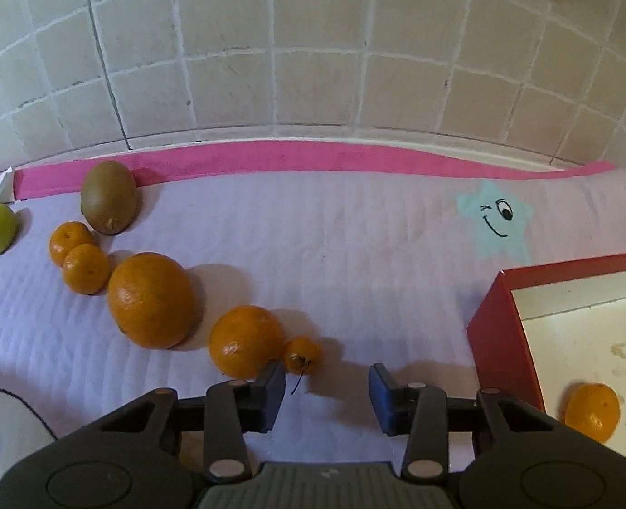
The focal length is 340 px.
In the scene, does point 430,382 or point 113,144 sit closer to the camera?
point 430,382

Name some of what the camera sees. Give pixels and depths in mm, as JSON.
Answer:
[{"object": "tiny orange", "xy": [303, 353], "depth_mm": 171}, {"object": "mat", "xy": [372, 248], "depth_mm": 234}, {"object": "mid-size orange", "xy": [246, 341], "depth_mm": 166}, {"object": "red box", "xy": [499, 330], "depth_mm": 150}]

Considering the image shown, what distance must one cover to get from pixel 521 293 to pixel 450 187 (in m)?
0.13

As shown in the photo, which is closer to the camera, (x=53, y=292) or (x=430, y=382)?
(x=430, y=382)

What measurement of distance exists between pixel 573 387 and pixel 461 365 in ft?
0.28

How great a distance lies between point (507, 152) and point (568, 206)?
0.290 ft

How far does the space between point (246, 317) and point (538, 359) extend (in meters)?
0.18

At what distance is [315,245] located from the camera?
23.5cm

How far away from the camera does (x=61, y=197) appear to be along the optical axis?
27.5 centimetres

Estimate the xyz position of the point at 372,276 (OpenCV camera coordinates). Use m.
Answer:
(0.039, 0.014, 0.222)

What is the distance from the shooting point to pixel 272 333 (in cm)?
17.2

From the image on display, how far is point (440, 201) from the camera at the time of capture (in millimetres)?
257

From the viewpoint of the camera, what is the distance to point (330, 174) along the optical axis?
0.27 meters

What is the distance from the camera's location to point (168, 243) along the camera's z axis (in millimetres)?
238

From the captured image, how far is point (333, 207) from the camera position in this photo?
253 mm

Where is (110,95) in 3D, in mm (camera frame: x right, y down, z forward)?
(-188, -151, 247)

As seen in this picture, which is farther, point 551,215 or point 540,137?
point 540,137

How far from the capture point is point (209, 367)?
18.3 centimetres
